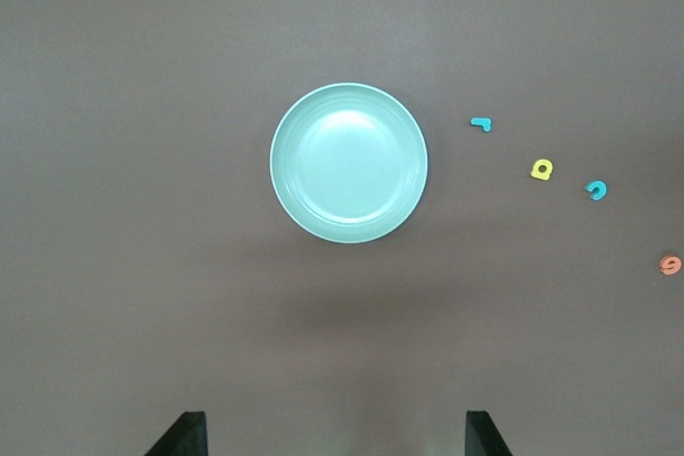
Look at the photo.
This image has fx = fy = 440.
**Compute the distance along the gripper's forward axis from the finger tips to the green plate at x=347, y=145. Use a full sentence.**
In the gripper's forward direction, the gap from the tips to the green plate at x=347, y=145 measures 0.410 metres.

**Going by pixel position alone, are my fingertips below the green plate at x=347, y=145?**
Yes.

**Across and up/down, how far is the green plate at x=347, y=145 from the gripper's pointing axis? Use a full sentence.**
Aligning the claw with the green plate at x=347, y=145 in the gripper's frame takes 0.013 metres to the left and 0.166 metres up.

